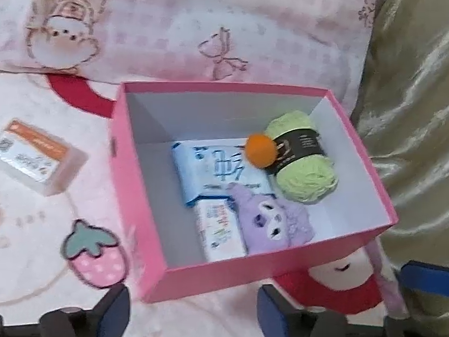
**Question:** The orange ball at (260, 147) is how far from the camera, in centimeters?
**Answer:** 45.7 centimeters

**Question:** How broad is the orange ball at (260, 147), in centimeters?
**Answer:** 4.2 centimeters

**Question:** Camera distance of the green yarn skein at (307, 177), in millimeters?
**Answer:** 446 millimeters

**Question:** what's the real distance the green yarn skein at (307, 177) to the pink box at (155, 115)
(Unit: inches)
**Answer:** 7.7 inches

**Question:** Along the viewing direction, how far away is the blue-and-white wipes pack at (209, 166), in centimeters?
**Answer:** 45.6 centimeters

